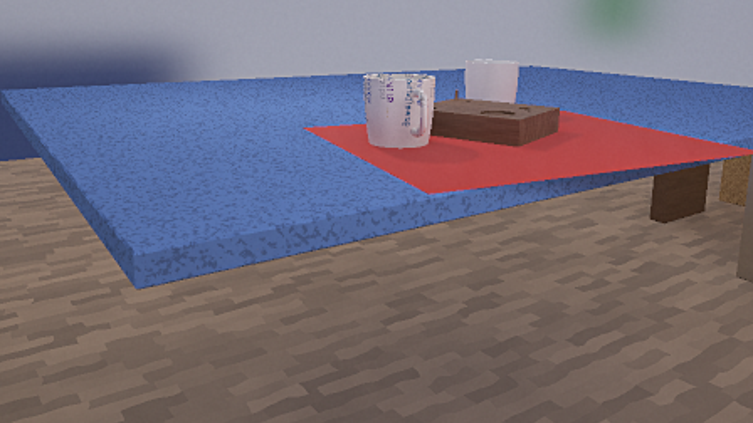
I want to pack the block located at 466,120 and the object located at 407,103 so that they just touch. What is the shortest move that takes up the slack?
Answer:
2.4 cm
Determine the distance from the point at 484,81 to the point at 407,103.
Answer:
29.0 cm
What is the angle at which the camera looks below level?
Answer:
17 degrees
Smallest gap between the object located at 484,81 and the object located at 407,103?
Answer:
20.5 cm
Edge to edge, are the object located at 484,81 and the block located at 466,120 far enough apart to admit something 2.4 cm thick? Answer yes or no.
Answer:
yes
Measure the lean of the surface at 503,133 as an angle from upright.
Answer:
0 degrees
